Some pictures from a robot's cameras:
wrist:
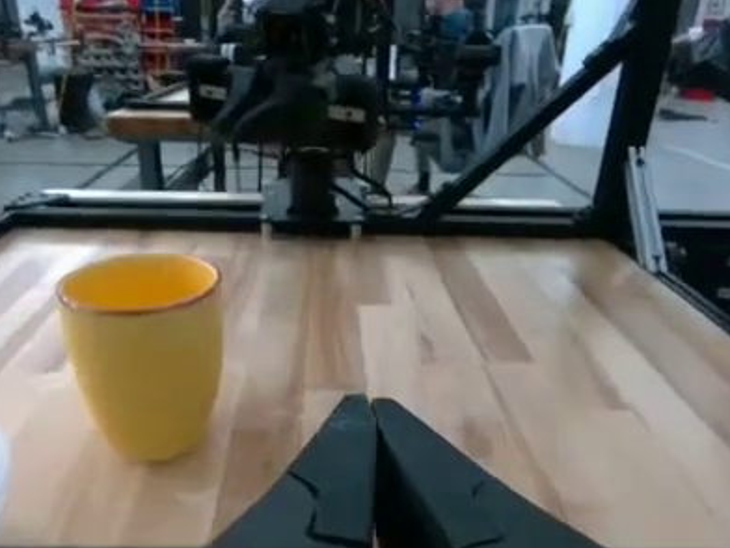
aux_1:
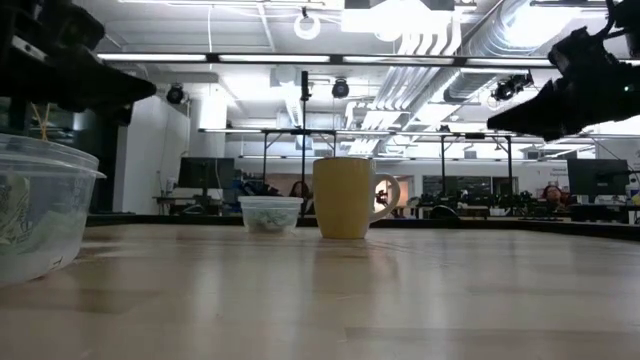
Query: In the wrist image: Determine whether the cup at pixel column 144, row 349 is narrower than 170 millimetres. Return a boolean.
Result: True
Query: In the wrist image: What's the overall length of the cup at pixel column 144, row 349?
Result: Approximately 120 millimetres.
